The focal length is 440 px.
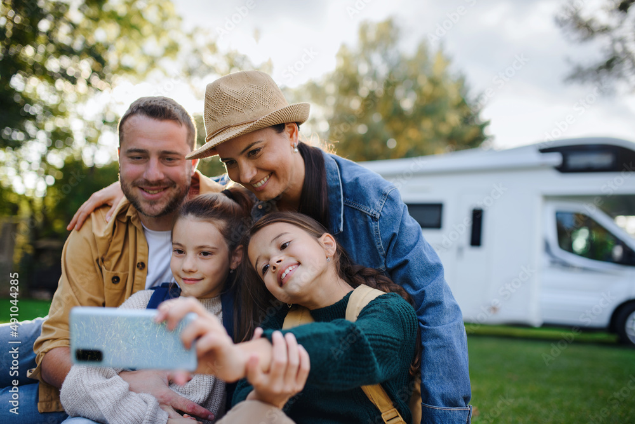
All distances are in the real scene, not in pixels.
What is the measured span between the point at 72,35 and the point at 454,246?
1255 centimetres

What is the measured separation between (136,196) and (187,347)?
169cm

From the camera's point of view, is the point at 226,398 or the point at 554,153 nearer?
the point at 226,398

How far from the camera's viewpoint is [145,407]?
1823mm

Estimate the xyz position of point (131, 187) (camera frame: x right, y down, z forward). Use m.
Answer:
(-1.08, -0.14, 2.55)

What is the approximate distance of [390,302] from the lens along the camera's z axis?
1767 millimetres

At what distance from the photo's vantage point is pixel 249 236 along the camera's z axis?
2.15 m

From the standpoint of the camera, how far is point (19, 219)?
14242 mm

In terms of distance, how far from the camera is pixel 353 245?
245 centimetres

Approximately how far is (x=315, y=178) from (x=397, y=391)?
3.89 ft

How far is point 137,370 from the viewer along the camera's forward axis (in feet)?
6.59

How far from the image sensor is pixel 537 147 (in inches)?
313

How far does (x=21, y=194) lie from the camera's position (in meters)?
14.2

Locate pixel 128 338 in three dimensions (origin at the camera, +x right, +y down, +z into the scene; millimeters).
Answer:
(-484, 324, 1133)

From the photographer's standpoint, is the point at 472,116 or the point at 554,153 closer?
the point at 554,153

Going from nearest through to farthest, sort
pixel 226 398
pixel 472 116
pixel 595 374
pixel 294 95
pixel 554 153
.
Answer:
pixel 226 398 < pixel 595 374 < pixel 554 153 < pixel 294 95 < pixel 472 116

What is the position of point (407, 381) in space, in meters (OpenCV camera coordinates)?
(0.40, 0.76, 1.99)

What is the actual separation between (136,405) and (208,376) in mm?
316

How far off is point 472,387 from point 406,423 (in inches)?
119

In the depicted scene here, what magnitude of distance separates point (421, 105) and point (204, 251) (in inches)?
783

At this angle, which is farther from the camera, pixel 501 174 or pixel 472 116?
pixel 472 116

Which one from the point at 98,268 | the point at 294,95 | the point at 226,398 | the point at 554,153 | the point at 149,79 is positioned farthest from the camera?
the point at 294,95

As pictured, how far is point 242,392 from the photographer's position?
1.71 metres
